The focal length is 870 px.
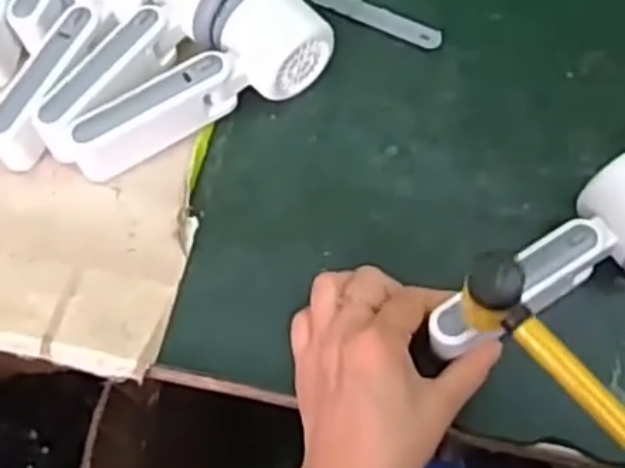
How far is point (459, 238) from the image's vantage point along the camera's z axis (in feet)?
1.644

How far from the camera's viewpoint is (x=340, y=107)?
54.2 centimetres

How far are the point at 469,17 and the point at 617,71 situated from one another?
3.95 inches

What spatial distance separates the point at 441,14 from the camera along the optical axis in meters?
0.570

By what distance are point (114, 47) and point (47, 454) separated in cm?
65.3

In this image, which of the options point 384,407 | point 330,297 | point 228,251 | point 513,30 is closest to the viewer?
point 384,407

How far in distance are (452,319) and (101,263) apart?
0.667 ft

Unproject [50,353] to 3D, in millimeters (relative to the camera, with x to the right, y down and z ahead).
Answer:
(-144, 66, 478)

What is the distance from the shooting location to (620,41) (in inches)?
21.75

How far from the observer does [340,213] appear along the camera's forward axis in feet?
1.689

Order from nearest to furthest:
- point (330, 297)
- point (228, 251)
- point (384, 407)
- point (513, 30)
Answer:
point (384, 407), point (330, 297), point (228, 251), point (513, 30)

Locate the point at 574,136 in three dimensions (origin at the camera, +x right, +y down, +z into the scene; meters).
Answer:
(0.161, -0.060, 0.530)

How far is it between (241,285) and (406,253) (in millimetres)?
96

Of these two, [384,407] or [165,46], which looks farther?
[165,46]

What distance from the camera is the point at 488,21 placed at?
0.568 m

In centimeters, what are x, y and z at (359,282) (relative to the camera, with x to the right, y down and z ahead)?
(2.4, 2.5, 45.4)

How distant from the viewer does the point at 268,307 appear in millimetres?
488

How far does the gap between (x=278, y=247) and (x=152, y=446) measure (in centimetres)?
41.2

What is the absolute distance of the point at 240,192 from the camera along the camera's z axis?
52.0 centimetres

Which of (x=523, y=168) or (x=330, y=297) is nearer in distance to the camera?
(x=330, y=297)

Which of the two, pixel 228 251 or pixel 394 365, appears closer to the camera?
pixel 394 365

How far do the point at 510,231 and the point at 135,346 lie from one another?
0.731 ft

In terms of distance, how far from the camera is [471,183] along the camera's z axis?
0.519 meters
